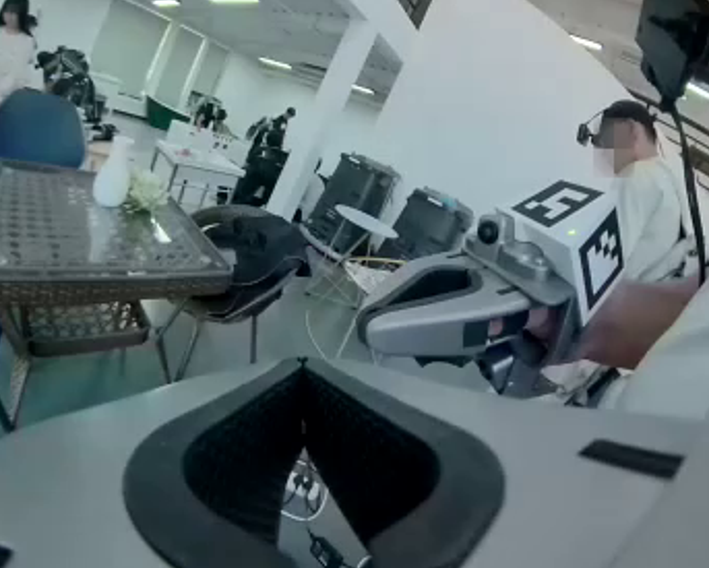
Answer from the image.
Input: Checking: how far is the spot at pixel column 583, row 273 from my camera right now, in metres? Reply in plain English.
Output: The distance from the camera to the spot at pixel column 583, row 273 is 0.182m.
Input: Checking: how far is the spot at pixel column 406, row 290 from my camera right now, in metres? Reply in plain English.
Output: The distance from the camera to the spot at pixel column 406, row 290 is 0.226m.
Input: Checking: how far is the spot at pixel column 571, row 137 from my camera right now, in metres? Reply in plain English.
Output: The distance from the camera to the spot at pixel column 571, row 137 is 2.608m.
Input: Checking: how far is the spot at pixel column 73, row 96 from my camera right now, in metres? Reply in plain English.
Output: The distance from the camera to the spot at pixel column 73, row 96 is 1.322m.
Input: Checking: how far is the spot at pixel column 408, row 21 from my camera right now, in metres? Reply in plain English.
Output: The distance from the camera to the spot at pixel column 408, row 21 is 2.799m.
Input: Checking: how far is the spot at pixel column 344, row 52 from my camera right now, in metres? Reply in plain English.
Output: The distance from the camera to the spot at pixel column 344, row 52 is 2.578m.
